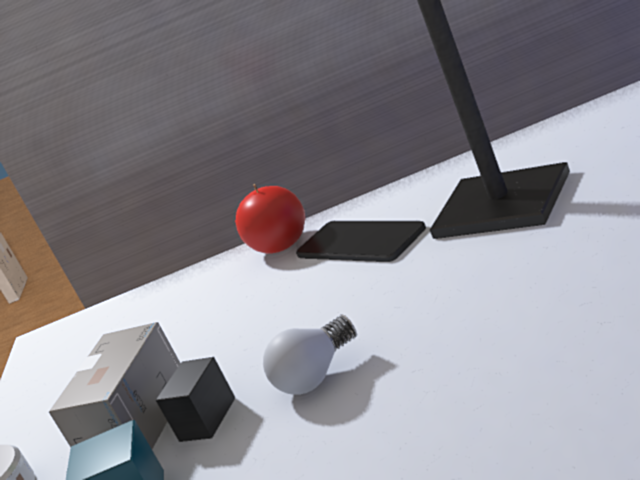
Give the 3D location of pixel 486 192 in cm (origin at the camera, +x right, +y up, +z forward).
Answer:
(17.7, 5.1, 109.2)

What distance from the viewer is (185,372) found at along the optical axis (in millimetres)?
929

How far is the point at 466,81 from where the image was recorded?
1018 millimetres

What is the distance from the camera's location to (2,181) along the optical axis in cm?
561.5

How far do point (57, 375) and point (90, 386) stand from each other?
242mm

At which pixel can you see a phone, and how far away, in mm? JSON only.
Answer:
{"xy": [361, 240], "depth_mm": 1126}

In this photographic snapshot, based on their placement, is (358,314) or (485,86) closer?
(358,314)

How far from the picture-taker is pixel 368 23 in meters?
1.491

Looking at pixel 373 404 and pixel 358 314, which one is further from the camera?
pixel 358 314

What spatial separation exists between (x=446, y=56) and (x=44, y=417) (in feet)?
1.819

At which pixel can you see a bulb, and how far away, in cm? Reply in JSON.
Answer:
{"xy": [305, 355], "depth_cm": 88.4}

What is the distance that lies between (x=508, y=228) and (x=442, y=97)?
1.818 ft

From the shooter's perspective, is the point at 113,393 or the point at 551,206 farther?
the point at 551,206

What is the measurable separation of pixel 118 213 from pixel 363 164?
0.383 m

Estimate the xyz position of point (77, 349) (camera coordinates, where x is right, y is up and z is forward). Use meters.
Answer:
(-0.281, -0.127, 1.188)

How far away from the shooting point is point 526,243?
995 millimetres

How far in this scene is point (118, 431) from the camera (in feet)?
2.828

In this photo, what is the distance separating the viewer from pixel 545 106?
1566mm

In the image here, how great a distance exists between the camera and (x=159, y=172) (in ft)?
5.094
